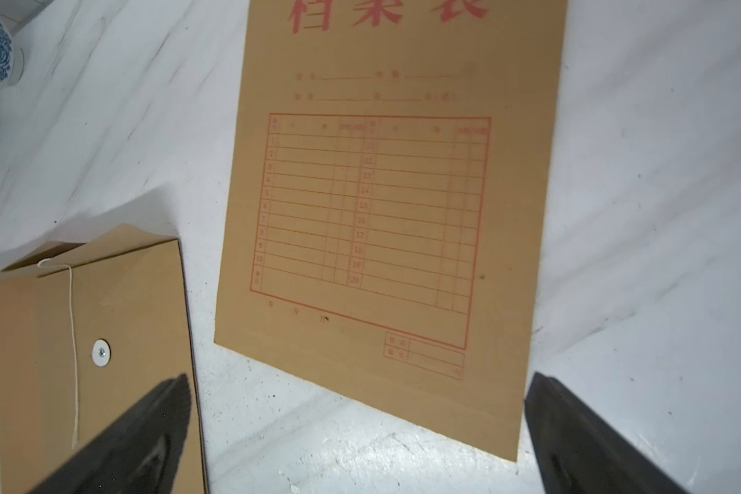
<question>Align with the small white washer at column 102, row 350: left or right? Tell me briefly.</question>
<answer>Pretty sure it's left.</answer>
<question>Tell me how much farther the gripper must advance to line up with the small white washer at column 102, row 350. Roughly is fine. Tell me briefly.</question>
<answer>About 19 centimeters.</answer>
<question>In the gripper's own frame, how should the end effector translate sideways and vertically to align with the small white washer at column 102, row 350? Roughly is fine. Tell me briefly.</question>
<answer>You'd move 27 centimeters left and 20 centimeters down.</answer>
